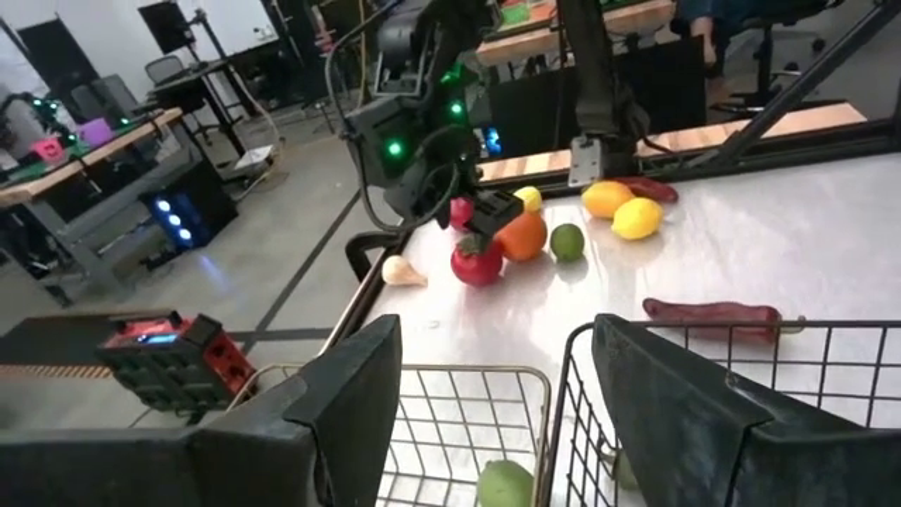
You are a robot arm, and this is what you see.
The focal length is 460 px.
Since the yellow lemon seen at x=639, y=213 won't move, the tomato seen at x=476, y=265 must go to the right in the image to meet it.
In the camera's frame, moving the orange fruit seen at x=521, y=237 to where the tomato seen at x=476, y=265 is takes 6 cm to the left, 4 cm down and 3 cm back.
